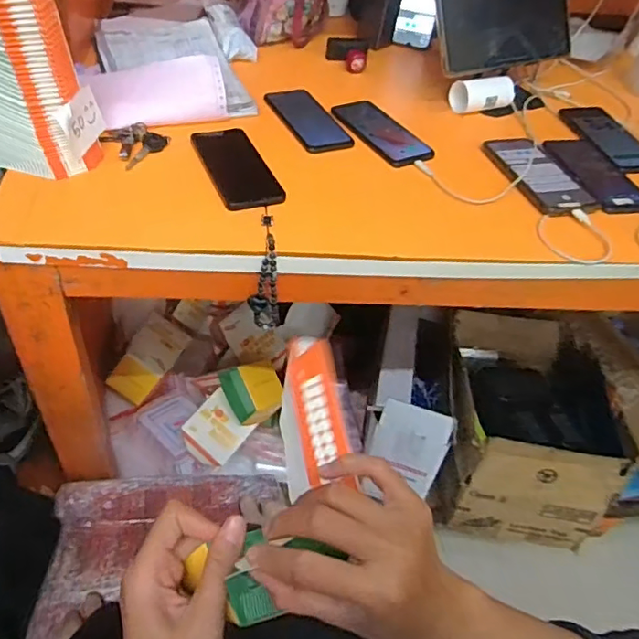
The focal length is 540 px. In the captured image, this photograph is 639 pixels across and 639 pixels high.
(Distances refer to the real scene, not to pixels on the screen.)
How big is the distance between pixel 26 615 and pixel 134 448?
413 mm

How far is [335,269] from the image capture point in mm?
619

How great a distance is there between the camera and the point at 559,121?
0.903 meters

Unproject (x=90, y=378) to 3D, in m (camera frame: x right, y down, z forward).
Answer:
(-0.328, 0.082, 0.738)

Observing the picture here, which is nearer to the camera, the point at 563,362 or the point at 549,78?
the point at 549,78

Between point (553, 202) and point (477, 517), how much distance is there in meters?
0.656

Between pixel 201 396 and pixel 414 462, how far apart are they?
46.2 cm

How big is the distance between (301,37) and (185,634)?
0.963 meters

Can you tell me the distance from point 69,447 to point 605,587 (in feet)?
4.155

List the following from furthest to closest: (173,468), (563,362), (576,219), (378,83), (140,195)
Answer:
(563,362) → (173,468) → (378,83) → (576,219) → (140,195)

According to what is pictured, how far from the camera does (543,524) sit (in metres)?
1.112

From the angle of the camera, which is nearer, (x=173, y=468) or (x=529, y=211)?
(x=529, y=211)

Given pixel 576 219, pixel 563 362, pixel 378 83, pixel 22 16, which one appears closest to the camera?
pixel 22 16

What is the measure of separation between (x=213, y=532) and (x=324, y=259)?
0.361m

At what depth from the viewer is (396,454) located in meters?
1.009

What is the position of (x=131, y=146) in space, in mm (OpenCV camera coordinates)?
(-250, -229, 671)

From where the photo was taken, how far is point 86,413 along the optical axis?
78.8cm

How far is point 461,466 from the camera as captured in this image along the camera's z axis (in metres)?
1.054

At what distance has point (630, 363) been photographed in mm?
1195

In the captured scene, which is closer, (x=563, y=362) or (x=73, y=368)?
(x=73, y=368)

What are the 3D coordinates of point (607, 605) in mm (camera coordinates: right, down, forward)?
(648, 651, 1399)

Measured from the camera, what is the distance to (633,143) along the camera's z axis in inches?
33.86

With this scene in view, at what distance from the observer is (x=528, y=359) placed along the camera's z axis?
1.272 meters
